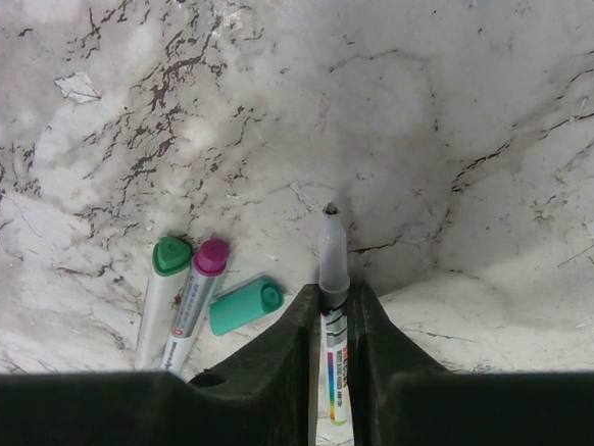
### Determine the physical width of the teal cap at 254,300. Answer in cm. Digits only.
1.3

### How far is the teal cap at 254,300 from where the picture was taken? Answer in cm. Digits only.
15.3

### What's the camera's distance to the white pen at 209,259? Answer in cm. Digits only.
14.1

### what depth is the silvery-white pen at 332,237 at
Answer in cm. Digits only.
13.0

